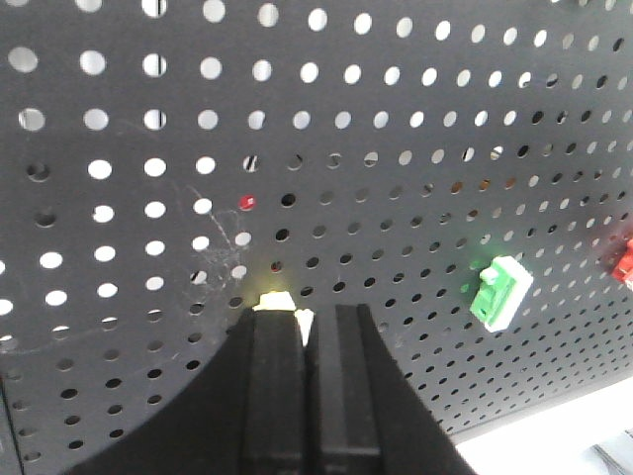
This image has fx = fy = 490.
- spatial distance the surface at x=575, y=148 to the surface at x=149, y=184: 20 centimetres
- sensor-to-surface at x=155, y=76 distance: 14 centimetres
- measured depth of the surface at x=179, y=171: 16 centimetres
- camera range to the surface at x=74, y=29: 13 centimetres
